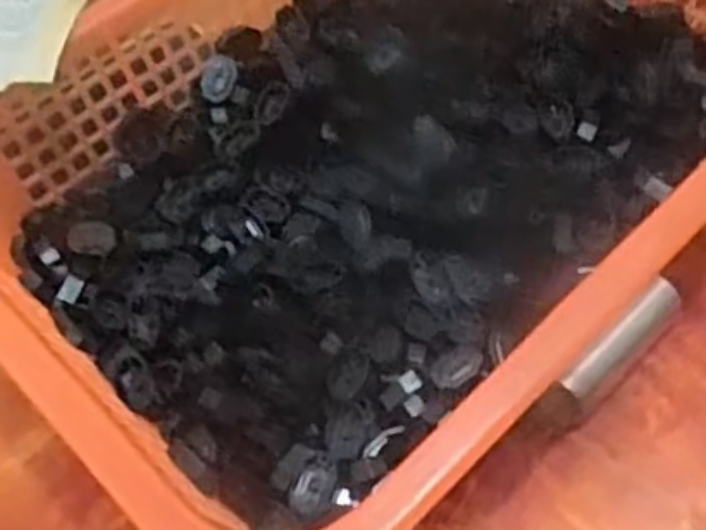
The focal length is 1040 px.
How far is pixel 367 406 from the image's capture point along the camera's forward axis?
386mm

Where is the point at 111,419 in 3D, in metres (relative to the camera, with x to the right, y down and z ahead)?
(-0.077, 0.049, 0.342)

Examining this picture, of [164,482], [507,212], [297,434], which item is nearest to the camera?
[164,482]

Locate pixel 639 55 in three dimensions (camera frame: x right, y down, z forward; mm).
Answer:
(126, -92, 445)

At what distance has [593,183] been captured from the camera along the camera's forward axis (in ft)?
1.381

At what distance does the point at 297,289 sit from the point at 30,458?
126 millimetres

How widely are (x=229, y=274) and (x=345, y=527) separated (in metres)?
0.146

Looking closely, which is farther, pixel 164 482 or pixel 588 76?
pixel 588 76

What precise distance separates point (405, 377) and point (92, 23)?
19.4 centimetres

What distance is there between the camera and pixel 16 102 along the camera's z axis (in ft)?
1.404

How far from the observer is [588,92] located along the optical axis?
0.442 metres

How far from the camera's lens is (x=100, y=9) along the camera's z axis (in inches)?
17.02

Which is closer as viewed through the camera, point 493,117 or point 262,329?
point 262,329

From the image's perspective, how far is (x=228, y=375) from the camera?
0.389 m

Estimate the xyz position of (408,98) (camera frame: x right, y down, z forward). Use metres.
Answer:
(0.025, -0.074, 0.457)

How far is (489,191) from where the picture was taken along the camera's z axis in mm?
431

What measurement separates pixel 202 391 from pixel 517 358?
12.1 centimetres

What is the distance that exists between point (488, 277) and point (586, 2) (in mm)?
148

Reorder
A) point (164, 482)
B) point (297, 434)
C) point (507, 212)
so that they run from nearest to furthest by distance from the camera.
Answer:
point (164, 482)
point (297, 434)
point (507, 212)

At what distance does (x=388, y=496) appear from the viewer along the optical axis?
311 millimetres

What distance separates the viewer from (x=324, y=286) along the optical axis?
1.374 feet

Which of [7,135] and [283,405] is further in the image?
[7,135]

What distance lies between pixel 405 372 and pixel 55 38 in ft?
0.625
